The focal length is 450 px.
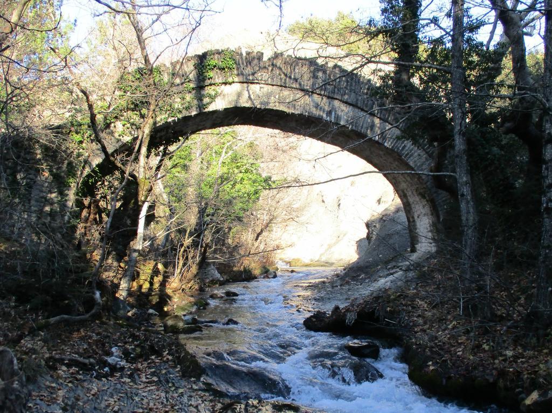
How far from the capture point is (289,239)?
30.9 m

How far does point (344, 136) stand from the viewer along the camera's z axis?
11008mm

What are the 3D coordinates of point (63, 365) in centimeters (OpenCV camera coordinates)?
(-257, 192, 548)

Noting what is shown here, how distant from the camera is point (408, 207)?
11.6 metres

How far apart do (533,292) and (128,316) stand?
7.13 m

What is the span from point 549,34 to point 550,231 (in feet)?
8.38

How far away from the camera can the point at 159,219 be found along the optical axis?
1582 centimetres

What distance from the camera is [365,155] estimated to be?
37.6 ft

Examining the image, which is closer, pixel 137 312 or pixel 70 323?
pixel 70 323

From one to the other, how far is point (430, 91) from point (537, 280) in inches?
163

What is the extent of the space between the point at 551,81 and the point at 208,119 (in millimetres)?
6818

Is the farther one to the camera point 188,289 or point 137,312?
point 188,289

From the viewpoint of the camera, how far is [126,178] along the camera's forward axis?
322 inches

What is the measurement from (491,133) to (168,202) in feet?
27.4

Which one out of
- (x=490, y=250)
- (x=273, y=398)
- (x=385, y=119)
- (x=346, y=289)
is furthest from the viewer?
(x=346, y=289)

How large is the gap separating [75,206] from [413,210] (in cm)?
786

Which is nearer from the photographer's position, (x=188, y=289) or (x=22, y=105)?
(x=22, y=105)

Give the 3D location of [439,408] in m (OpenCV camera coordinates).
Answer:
(2.07, 2.55, 5.73)

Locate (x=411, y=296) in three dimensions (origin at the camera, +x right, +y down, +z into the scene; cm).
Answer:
(259, 173, 869)

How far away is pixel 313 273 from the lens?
21.5 meters

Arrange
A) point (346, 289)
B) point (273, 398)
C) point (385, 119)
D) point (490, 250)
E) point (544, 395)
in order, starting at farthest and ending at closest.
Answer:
point (346, 289) → point (385, 119) → point (490, 250) → point (273, 398) → point (544, 395)

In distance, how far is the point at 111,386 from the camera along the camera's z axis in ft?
17.7

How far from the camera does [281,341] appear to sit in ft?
28.5
